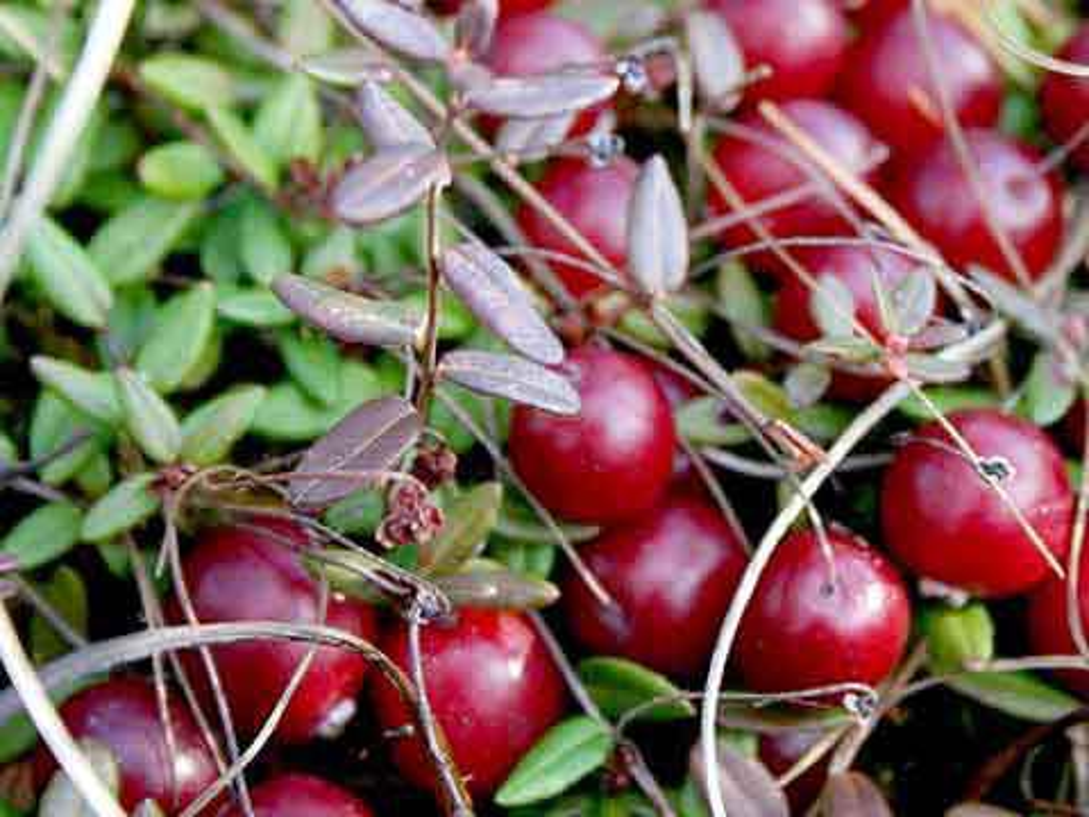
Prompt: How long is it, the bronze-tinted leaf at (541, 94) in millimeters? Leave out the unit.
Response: 10

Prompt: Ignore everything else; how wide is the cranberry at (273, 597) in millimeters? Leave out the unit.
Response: 16

